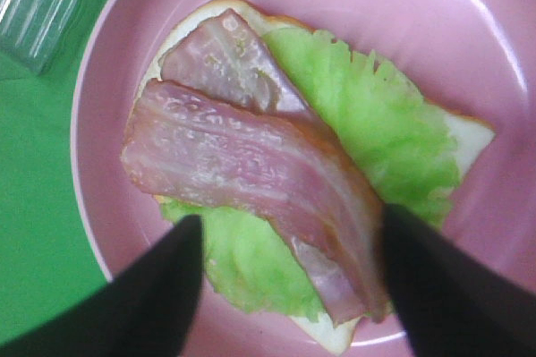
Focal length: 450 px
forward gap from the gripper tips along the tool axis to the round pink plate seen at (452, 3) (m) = 0.079
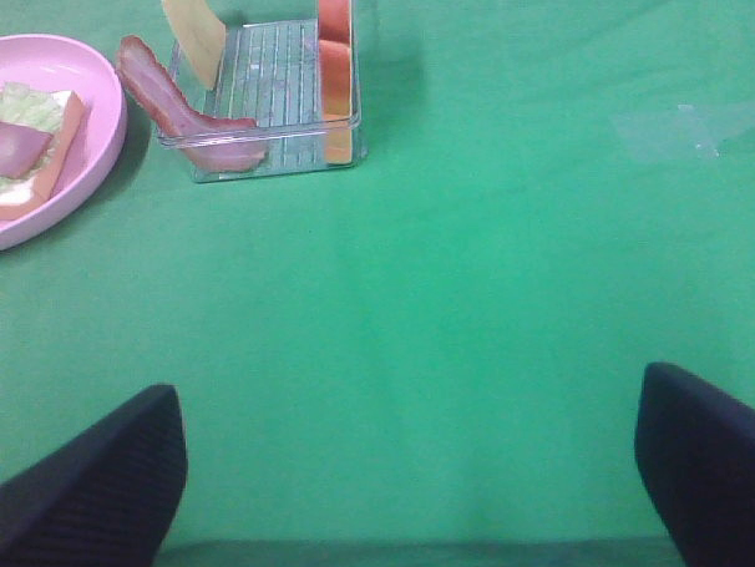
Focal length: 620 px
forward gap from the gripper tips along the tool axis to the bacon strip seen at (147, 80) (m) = 0.305
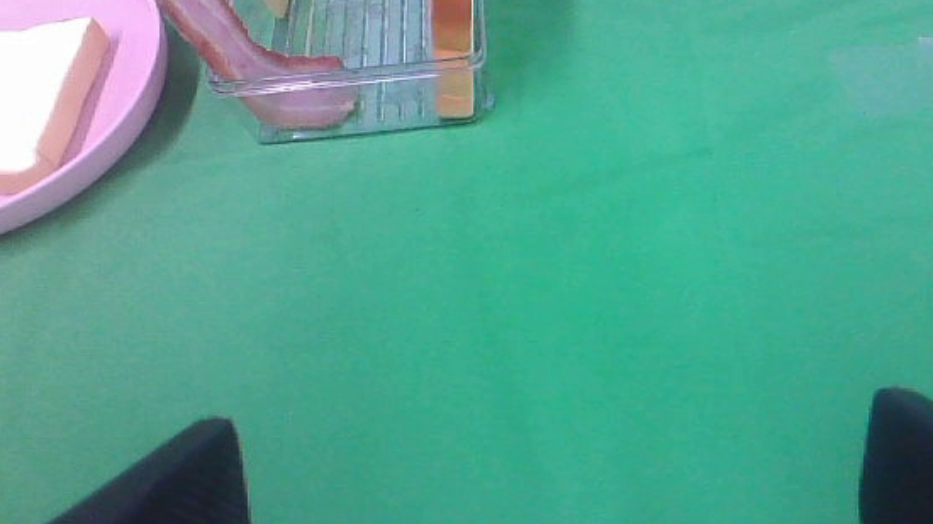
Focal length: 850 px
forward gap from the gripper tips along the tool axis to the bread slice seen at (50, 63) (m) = 0.350
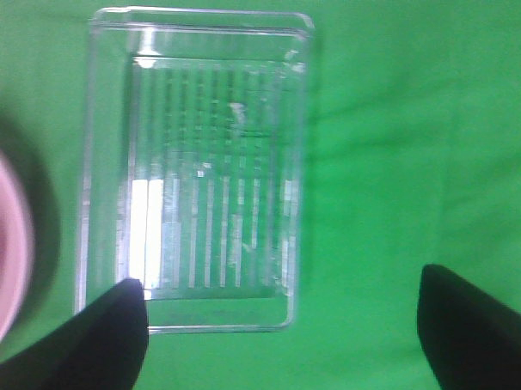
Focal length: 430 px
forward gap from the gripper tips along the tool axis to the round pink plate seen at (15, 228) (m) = 0.169
